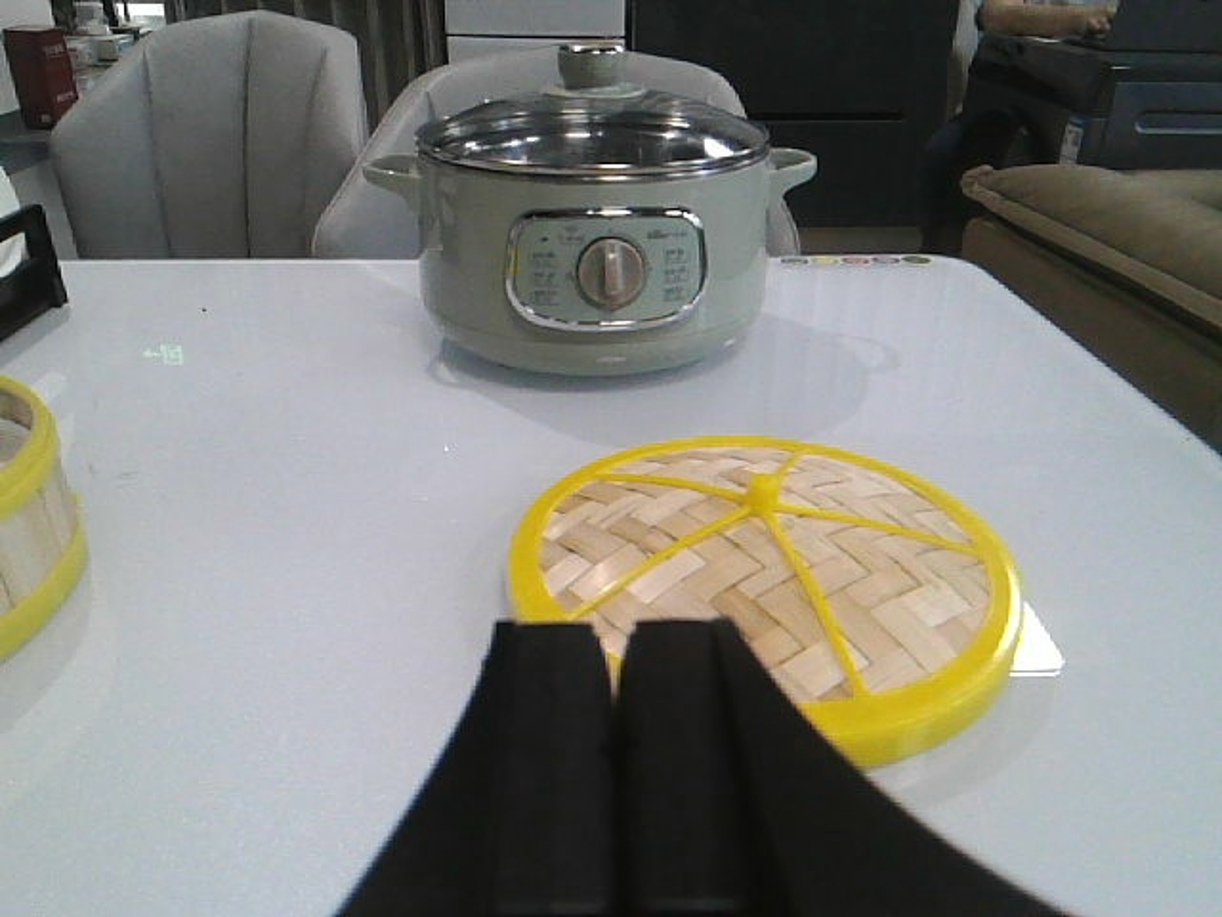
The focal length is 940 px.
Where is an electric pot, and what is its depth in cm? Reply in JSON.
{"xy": [592, 209], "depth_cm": 54.8}
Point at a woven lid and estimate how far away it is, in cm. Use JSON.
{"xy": [867, 587], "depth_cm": 37.2}
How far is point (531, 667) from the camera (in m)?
0.10
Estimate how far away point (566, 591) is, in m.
0.38
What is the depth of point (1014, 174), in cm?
158.1
